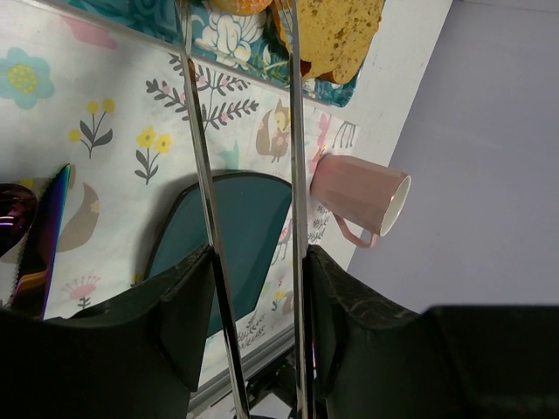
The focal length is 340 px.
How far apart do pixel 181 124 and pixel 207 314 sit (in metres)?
0.158

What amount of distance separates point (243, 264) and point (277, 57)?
207 millimetres

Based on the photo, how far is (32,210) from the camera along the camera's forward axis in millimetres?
174

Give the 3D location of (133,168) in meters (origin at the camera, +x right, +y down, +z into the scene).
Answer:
(-0.094, -0.030, 0.230)

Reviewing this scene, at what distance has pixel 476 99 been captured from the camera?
27.32 inches

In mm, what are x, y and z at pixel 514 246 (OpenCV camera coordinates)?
(482, 68, 678)

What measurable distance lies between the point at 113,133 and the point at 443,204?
71.1cm

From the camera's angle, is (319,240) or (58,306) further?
(319,240)

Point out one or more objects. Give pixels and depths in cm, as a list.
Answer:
- pink mug (358, 193): 41.2 cm

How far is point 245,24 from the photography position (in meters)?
0.253

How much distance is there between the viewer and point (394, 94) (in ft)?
1.927

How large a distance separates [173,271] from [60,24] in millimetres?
142

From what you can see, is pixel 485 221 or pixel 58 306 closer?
pixel 58 306

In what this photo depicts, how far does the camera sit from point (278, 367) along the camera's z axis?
0.656 meters

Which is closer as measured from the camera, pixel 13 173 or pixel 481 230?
pixel 13 173

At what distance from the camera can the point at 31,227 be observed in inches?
7.47

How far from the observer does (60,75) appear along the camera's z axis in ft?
0.568

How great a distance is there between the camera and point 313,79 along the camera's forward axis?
1.178ft
